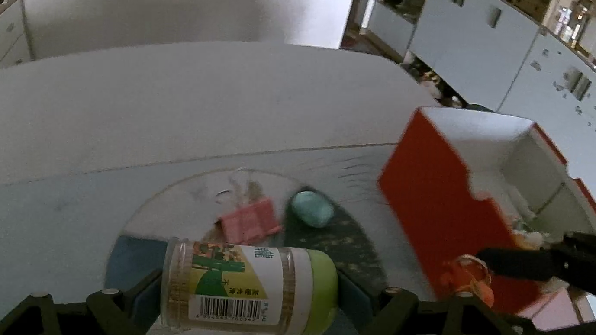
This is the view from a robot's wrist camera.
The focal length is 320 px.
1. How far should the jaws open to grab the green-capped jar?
3.4 cm
